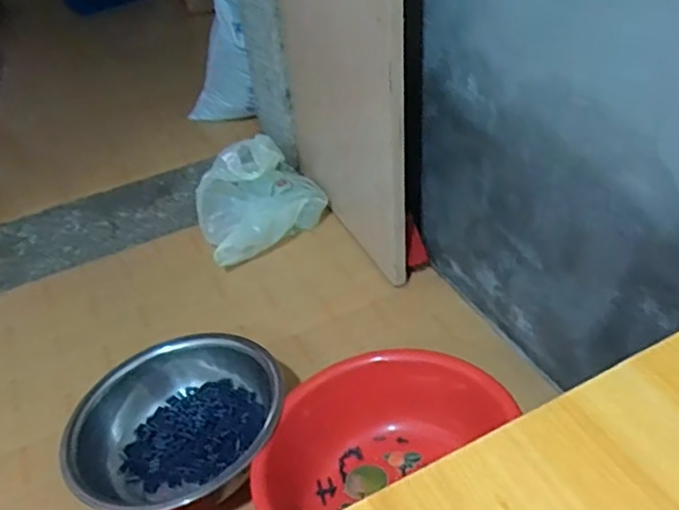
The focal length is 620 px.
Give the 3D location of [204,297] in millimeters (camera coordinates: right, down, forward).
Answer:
(-277, 88, 1253)

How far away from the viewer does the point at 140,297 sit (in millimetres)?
1225

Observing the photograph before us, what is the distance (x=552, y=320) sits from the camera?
97.5 cm

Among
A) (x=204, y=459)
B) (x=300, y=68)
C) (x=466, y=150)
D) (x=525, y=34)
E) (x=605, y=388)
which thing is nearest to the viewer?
(x=605, y=388)

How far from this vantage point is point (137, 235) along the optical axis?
1.472 meters

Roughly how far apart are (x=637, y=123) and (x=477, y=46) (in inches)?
11.45

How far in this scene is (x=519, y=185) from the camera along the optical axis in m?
0.952

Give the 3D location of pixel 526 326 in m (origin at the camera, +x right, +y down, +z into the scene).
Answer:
(0.316, 0.121, 1.049)

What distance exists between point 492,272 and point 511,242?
0.284ft

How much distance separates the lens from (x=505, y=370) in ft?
3.415

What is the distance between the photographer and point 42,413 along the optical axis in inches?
40.25

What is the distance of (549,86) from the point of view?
2.658 feet

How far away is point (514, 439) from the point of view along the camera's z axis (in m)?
0.393

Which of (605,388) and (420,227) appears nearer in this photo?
(605,388)

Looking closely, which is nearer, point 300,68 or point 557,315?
point 557,315

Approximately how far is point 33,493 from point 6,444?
9.8 cm

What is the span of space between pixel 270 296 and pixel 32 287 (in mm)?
492

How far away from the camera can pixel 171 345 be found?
3.227 feet

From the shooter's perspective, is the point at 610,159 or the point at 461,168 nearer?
the point at 610,159

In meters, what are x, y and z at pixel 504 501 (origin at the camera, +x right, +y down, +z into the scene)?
(0.097, 0.145, 0.361)

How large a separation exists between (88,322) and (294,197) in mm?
485

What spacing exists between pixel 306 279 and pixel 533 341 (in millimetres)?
476

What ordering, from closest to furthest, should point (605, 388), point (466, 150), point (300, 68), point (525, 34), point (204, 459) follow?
point (605, 388), point (525, 34), point (204, 459), point (466, 150), point (300, 68)
